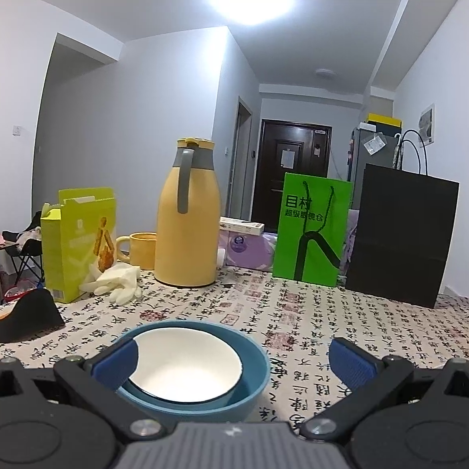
Before I do anything, I need to know how wide the yellow thermos jug is.
5.5 in.
Need to know how long the yellow thermos jug is before moving on.
12.8 in.
Distance from camera: which is greater, the yellow thermos jug or the glossy white bowl near column 183, row 366?
The yellow thermos jug.
Depth reading at the blue bowl near column 256, row 367?
11.4 in.
